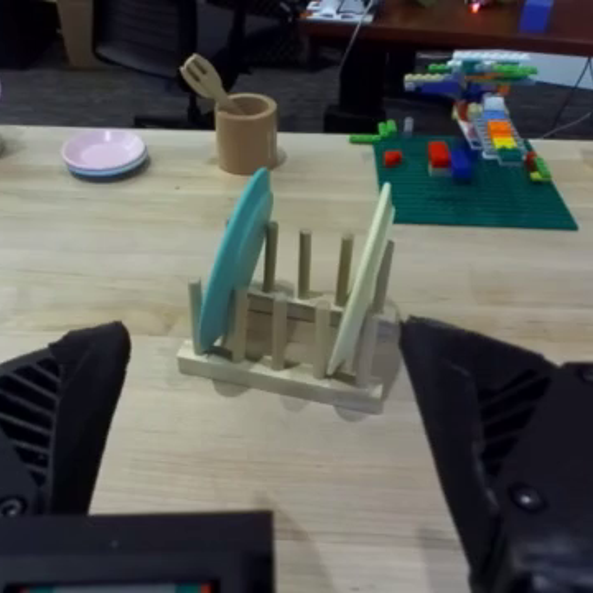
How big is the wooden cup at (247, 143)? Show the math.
True size: about 7.7 cm
Opposite edges: (247, 94), (247, 173)
Size in pixels = 173 - 94 = 79 px
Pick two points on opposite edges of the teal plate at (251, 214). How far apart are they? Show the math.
True size: about 10.3 cm
Opposite edges: (203, 346), (268, 175)
Size in pixels = sqrt((268 - 203)^2 + (346 - 175)^2) = 183 px
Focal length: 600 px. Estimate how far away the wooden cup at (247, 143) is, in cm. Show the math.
Depth = focal length * true size / size in pixels = 600 * 7.7 / 79 = 58.5 cm
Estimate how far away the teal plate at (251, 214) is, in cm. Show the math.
Depth = focal length * true size / size in pixels = 600 * 10.3 / 183 = 33.8 cm
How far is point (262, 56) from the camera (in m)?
2.083
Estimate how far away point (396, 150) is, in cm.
60.0
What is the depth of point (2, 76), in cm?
307.9
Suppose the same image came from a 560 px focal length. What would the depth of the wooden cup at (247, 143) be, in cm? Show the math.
Depth = focal length * true size / size in pixels = 560 * 7.7 / 79 = 54.6 cm
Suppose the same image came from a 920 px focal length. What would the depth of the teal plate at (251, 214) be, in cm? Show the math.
Depth = focal length * true size / size in pixels = 920 * 10.3 / 183 = 51.8 cm
